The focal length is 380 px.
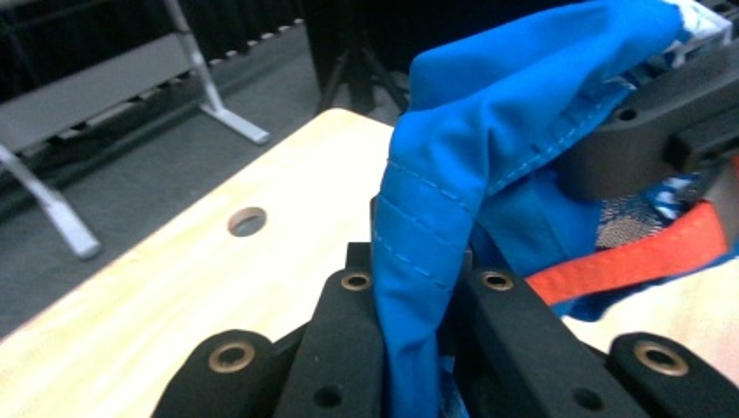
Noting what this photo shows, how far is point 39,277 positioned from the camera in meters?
1.220

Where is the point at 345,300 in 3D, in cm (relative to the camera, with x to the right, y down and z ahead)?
(-0.5, 1.7, 7.2)

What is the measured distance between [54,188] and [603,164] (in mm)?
1960

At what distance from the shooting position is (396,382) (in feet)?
0.211

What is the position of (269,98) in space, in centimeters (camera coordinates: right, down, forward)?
(-49.4, -54.7, 185.9)

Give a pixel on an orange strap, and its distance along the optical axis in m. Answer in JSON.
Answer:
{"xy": [630, 262], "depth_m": 0.087}

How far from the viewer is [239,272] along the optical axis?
413 mm

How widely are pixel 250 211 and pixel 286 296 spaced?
14.2 centimetres

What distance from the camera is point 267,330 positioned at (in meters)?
0.362

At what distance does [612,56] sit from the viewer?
0.223ft

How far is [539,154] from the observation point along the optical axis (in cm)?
7.5

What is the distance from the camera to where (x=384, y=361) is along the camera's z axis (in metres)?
0.063

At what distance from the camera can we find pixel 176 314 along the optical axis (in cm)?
38.4

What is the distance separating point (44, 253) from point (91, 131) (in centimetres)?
74.1

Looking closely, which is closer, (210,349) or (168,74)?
(210,349)

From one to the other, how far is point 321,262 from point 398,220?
35.5 cm

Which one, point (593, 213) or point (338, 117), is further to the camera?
point (338, 117)

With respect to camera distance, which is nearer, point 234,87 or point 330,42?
point 330,42
